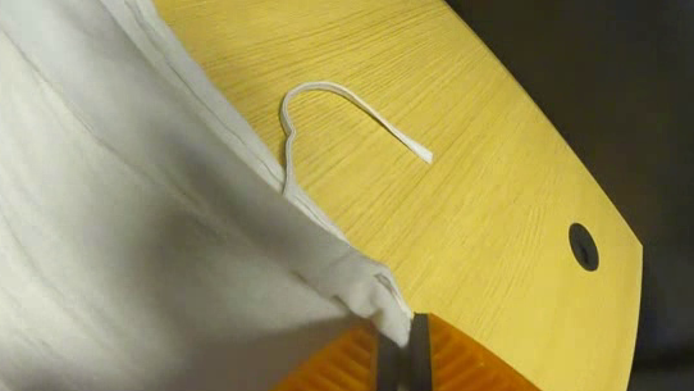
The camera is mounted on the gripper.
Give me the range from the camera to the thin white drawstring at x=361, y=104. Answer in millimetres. 265mm, roughly.
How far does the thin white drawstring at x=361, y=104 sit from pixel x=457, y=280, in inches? 5.7in or so.
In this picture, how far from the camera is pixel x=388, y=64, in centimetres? It's 30.3cm away.
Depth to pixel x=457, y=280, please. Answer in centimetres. It's about 25.1cm away.
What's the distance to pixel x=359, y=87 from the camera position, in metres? Maybe 0.273m.
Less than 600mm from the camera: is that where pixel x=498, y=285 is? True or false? true
